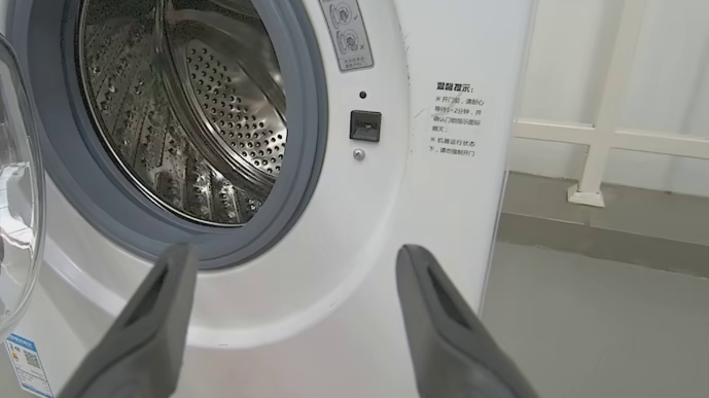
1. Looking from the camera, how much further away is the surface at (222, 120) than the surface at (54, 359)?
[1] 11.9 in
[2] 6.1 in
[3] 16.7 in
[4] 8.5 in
4
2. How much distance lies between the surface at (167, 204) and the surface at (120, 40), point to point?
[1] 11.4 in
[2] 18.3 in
1
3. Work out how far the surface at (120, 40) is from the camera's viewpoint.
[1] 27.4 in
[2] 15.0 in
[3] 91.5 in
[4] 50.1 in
1
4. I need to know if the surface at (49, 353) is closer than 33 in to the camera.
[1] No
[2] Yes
2
